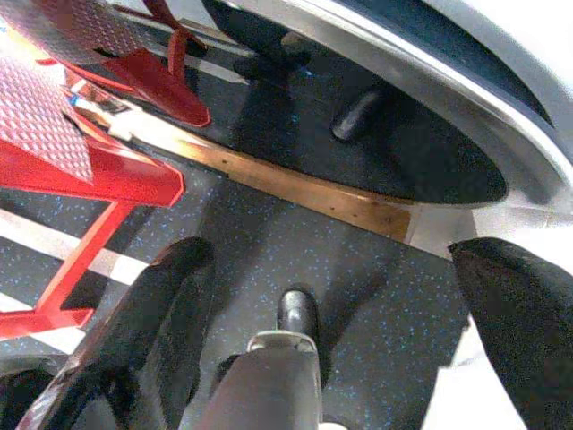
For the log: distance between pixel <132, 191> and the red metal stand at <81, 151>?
About 16.7cm.
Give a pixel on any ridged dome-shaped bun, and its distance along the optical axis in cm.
I can't spot any ridged dome-shaped bun.
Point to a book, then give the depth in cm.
I don't see a book.
